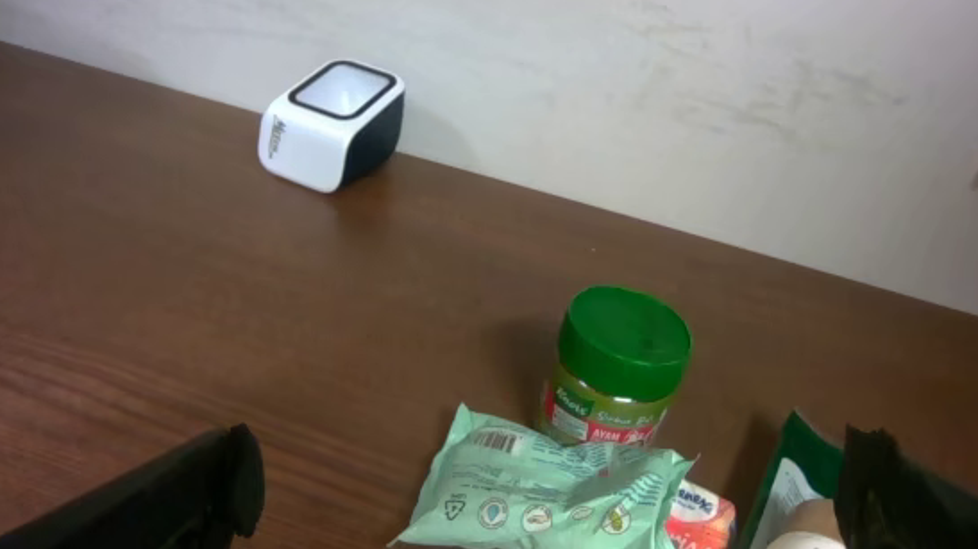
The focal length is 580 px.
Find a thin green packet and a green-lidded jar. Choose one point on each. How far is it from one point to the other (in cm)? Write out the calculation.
Thin green packet: pixel (540, 499), depth: about 24.4 cm
Green-lidded jar: pixel (623, 337), depth: about 28.1 cm
Difference in the image plane: about 7.5 cm
Depth difference = 28.1 - 24.4 = 3.7 cm
Distance = sqrt(difference in the image plane^2 + depth difference^2) = sqrt(7.5^2 + 3.7^2) = 8.4 cm
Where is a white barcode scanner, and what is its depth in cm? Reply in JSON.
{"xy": [333, 120], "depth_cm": 50.5}
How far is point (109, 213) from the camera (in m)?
0.423
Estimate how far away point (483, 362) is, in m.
0.373
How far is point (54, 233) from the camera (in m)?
0.389
